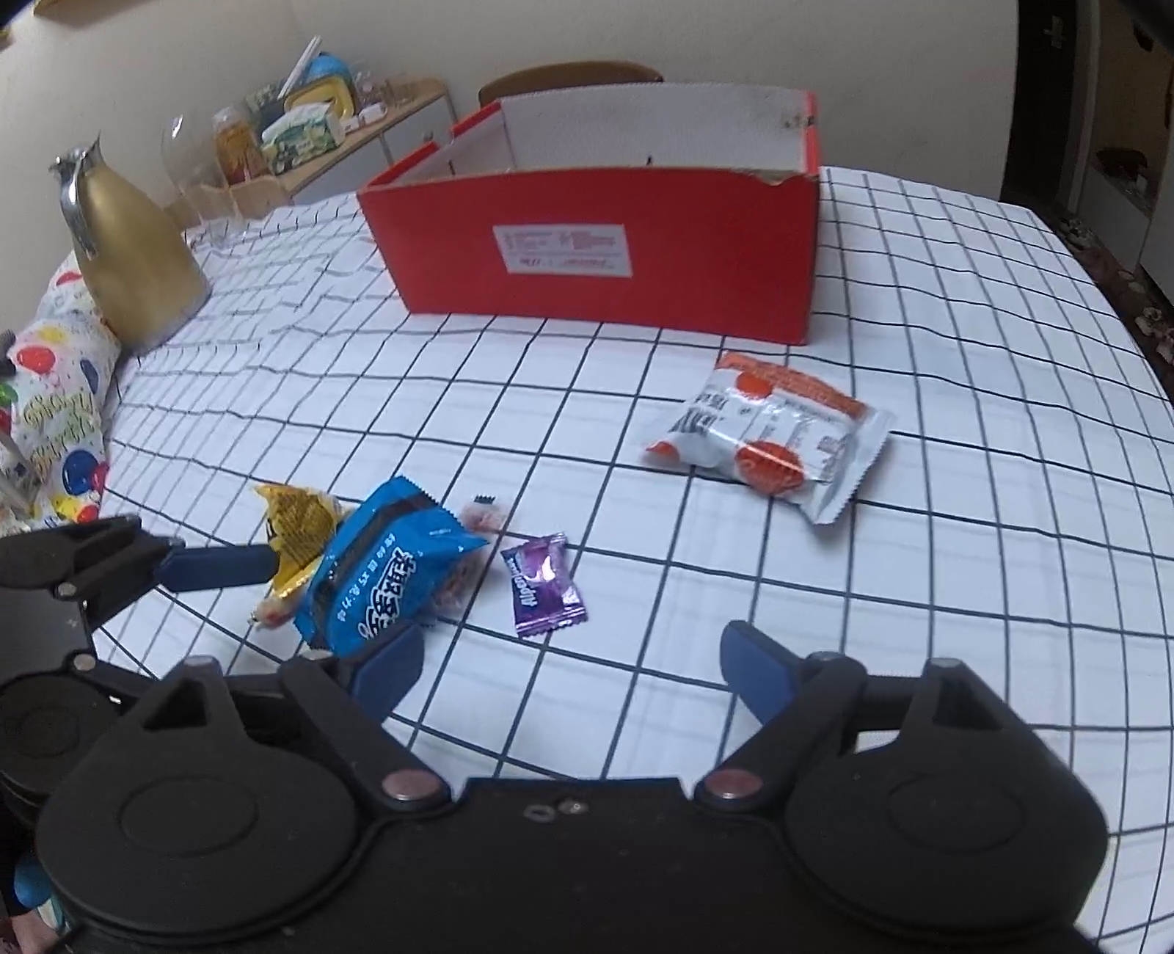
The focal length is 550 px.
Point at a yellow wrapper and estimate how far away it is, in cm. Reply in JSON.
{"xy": [298, 536], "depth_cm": 23.4}
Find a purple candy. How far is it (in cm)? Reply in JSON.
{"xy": [545, 585], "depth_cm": 22.1}
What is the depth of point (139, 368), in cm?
48.2
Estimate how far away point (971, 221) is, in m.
0.354
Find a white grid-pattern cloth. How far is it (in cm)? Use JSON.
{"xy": [954, 588], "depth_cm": 18.8}
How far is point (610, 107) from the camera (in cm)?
37.7
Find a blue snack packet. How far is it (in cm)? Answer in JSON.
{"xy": [397, 573], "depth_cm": 20.4}
